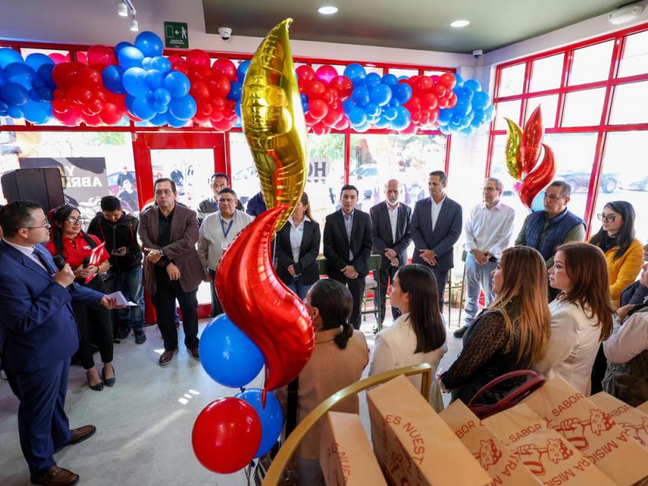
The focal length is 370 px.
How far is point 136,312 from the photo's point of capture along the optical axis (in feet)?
12.2

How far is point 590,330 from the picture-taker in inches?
60.7

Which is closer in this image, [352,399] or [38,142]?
[352,399]

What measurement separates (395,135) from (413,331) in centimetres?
392

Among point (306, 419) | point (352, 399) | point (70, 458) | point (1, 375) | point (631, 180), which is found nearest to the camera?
point (306, 419)

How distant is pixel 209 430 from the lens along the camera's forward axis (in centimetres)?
114

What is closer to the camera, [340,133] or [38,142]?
[38,142]

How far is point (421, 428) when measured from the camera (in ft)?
2.30

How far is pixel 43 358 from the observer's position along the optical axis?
6.03ft

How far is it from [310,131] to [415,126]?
1.24 meters

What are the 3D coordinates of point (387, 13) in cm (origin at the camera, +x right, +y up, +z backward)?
(63, 229, -367)

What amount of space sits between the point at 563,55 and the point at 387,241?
3.10 metres

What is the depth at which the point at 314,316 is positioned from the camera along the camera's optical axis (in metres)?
1.39

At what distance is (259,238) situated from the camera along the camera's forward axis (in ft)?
3.04

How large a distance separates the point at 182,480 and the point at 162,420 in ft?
1.90

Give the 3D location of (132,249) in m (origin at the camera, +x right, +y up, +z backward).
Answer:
(-1.77, -0.06, -3.39)

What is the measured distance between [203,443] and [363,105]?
11.1ft

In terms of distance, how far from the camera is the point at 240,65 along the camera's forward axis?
3368mm

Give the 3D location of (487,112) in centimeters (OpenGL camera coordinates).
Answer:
(197, 159, -447)

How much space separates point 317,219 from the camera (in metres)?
4.92

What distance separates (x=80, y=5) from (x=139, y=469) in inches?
154

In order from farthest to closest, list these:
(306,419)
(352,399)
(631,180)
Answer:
(631,180) → (352,399) → (306,419)

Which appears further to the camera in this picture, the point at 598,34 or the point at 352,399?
the point at 598,34
